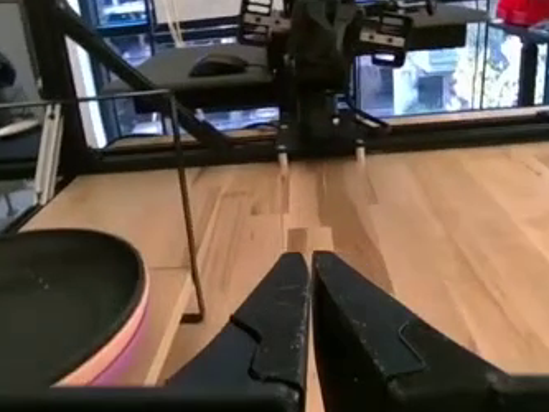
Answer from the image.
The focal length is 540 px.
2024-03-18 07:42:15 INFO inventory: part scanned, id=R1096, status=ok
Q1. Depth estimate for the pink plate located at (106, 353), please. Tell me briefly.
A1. Maybe 25.7 centimeters.

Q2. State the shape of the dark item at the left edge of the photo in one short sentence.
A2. It is round.

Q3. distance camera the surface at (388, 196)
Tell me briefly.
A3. Roughly 61.0 centimeters.

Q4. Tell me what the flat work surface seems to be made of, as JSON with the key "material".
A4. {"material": "wood"}

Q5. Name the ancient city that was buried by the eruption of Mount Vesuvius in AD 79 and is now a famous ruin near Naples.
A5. Pompeii

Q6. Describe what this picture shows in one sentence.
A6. A closed black gripper points out over a light wooden surface, with a dark round dish with a pink outside at the left and black equipment in front of windows at the back.

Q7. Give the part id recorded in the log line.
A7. R1096

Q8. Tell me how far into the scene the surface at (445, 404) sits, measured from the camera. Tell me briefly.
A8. The camera is 4.8 centimeters from the surface at (445, 404).

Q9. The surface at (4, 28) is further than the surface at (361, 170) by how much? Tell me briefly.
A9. 132.9 centimeters more distance.

